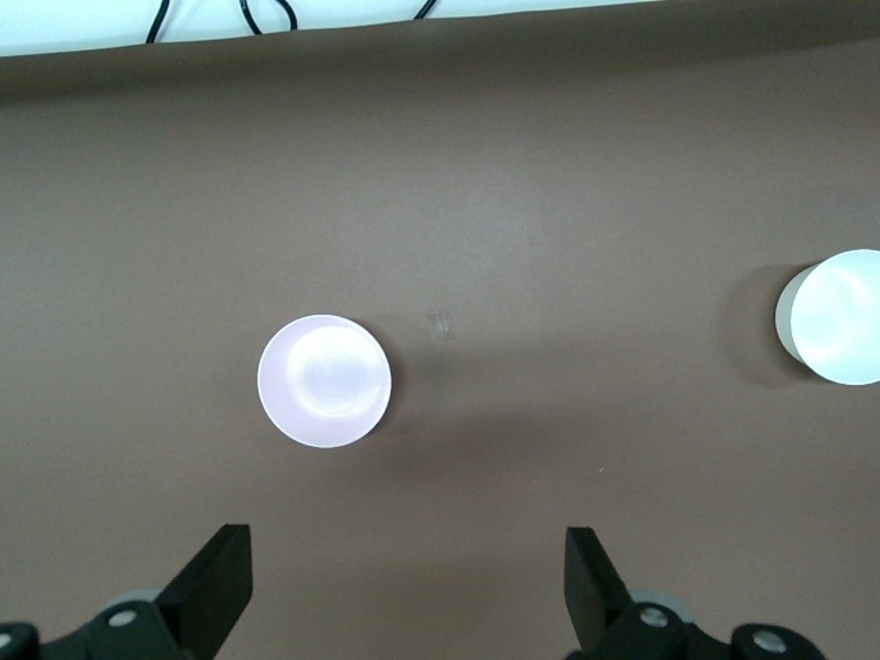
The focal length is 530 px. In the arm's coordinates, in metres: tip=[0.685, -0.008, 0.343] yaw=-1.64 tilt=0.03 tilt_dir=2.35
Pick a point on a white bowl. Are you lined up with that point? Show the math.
White bowl: at (325, 371)
Where the gripper would land: (441, 360)
Offset right in the picture: about -0.111 m
Offset up in the picture: about -0.008 m
Picture right, in the arm's axes = (cos(yaw), sin(yaw)) = (cos(-1.64), sin(-1.64)) = (-0.069, -0.998)
Picture up, in the arm's axes = (-sin(yaw), cos(yaw)) = (0.998, -0.069)
Move = offset right * picture right + offset up * picture up = -0.111 * (-0.069, -0.998) + (-0.008) * (0.998, -0.069) = (0.000, 0.111) m
Target = tip + move = (0.685, -0.008) + (0.000, 0.111) = (0.685, 0.103) m
Length of the move = sqrt(0.000^2 + 0.111^2) = 0.111 m
Lined up (within 0.02 m)? 0.111 >= 0.02, so no
